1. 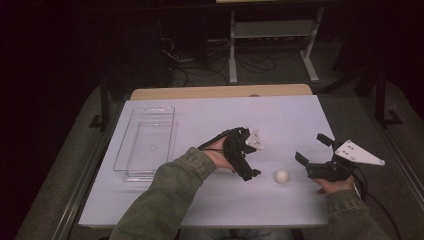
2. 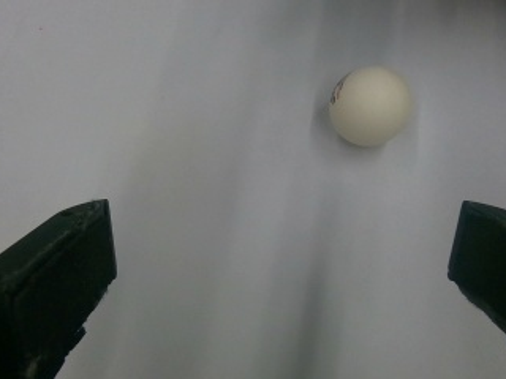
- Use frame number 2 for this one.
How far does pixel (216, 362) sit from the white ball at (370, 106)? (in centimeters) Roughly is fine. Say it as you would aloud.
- fourteen centimetres
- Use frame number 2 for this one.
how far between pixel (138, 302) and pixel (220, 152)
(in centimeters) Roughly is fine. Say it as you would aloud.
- ten centimetres
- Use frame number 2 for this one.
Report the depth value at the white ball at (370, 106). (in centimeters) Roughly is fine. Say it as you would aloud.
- sixteen centimetres
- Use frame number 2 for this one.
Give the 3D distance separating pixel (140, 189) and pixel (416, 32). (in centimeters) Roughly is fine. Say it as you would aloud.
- twenty centimetres
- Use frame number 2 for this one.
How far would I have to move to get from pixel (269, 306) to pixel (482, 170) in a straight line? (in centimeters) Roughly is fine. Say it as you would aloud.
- thirteen centimetres
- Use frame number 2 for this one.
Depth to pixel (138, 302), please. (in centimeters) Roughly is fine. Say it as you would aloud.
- eighteen centimetres
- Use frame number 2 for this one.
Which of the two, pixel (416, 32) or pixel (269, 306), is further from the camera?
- pixel (416, 32)
